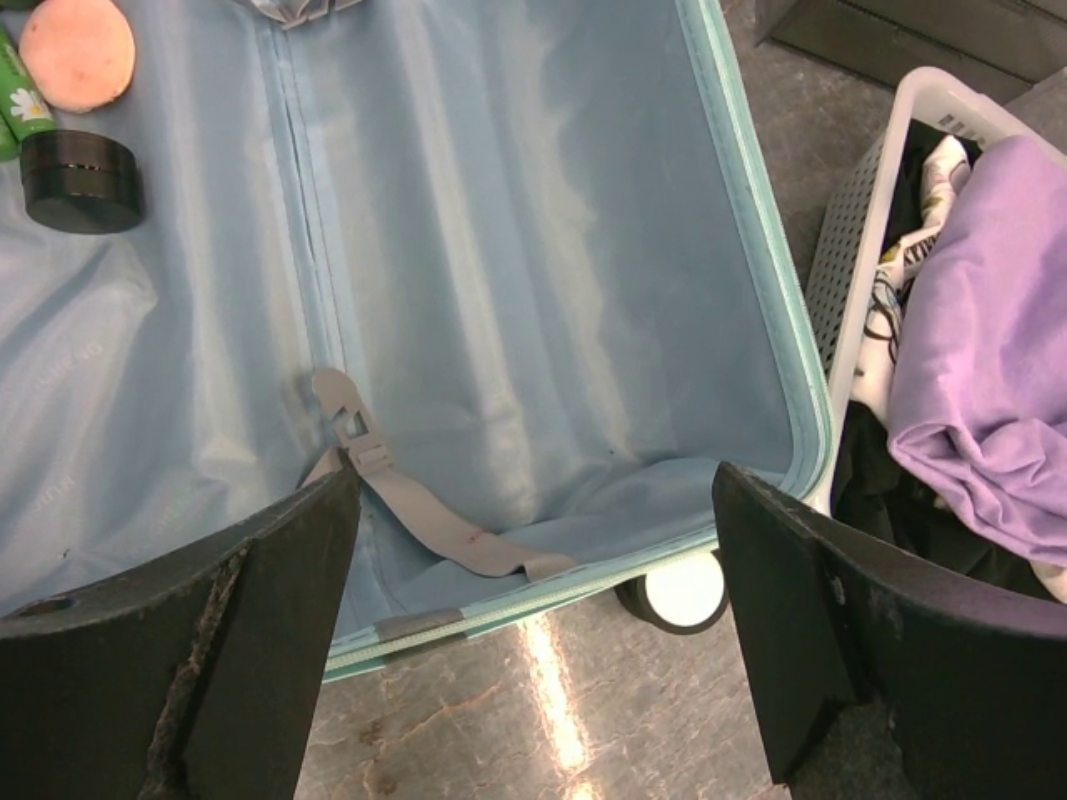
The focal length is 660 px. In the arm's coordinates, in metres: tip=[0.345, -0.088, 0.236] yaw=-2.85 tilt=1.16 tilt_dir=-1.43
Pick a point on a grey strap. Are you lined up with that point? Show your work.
Grey strap: pixel (425, 515)
Going straight down, the gripper lands at: (415, 533)
Offset right in the image ≈ 0.006 m
Offset up in the image ≈ 0.010 m
Image right, in the arm's axes = (cos(yaw), sin(yaw)) = (cos(-2.85), sin(-2.85)) = (-0.958, -0.287)
Image up, in the arm's axes = (-sin(yaw), cos(yaw)) = (0.287, -0.958)
Move = offset right × image right + offset up × image up = 0.006 × (-0.958, -0.287) + 0.010 × (0.287, -0.958) = (-0.003, -0.011) m
New position = tip + move = (0.345, -0.088) + (-0.003, -0.011) = (0.342, -0.099) m
Length of the move = √((-0.003)² + (-0.011)²) = 0.011 m
Lined up (within 0.02 m)? 0.011 < 0.02, so yes
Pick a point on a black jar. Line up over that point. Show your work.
Black jar: pixel (80, 179)
Going straight down, the gripper lands at: (415, 533)
Offset right in the image ≈ -0.161 m
Offset up in the image ≈ 0.154 m
Image right, in the arm's axes = (cos(yaw), sin(yaw)) = (cos(-2.85), sin(-2.85)) = (-0.958, -0.287)
Image up, in the arm's axes = (-sin(yaw), cos(yaw)) = (0.287, -0.958)
Move = offset right × image right + offset up × image up = -0.161 × (-0.958, -0.287) + 0.154 × (0.287, -0.958) = (0.198, -0.101) m
New position = tip + move = (0.345, -0.088) + (0.198, -0.101) = (0.543, -0.189) m
Length of the move = √(0.198² + (-0.101)²) = 0.222 m
Lined up before moving (within 0.02 m)? 0.222 ≥ 0.02, so no
